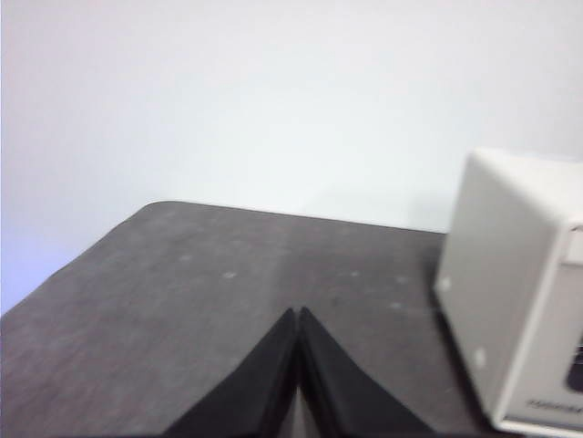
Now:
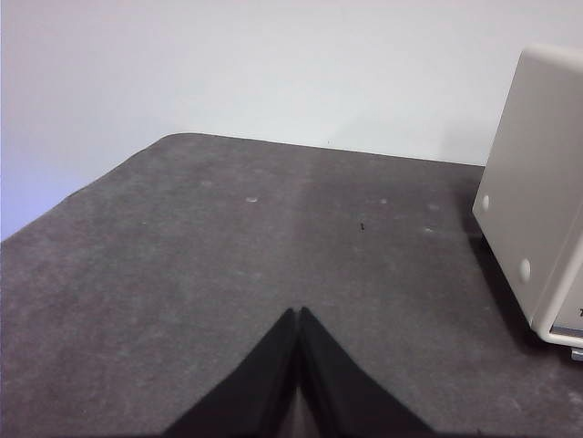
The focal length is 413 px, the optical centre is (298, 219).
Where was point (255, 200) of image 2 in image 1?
[233, 275]
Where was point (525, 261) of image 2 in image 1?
[479, 349]
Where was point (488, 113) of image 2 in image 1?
[449, 187]
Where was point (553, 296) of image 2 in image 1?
[502, 387]
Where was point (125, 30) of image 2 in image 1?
[110, 108]
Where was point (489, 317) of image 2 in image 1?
[451, 399]
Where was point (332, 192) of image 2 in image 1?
[307, 264]
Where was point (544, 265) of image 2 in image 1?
[494, 357]
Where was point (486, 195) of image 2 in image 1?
[448, 276]
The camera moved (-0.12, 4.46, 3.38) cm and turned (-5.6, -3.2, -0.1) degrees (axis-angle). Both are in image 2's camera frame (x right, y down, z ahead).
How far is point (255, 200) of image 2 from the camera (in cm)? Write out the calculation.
In image 1: (233, 275)
Lens distortion: small
With the camera's turn undone = (233, 275) rotated by (5.6, 3.2, 0.1) degrees = (257, 234)
Disparity in y = 234 - 200 = 34 px
Pixels from centre = 234 - 219 = 15 px
Depth = (focal length × move down - pixels from centre × move ahead) / disparity = (413 × 4.46 - 15 × 3.38) / 34 = (1841.98 - 50.7) / 34 = 1791.28 / 34 = 52.7 cm
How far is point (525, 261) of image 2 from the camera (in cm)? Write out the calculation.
In image 1: (479, 349)
Lens distortion: small
With the camera's turn undone = (479, 349) rotated by (5.6, 3.2, 0.1) degrees = (502, 309)
Disparity in y = 309 - 261 = 48 px
Pixels from centre = 309 - 219 = 90 px
Depth = (focal length × move down - pixels from centre × move ahead) / disparity = (413 × 4.46 - 90 × 3.38) / 48 = (1841.98 - 304.2) / 48 = 1537.78 / 48 = 32.0 cm
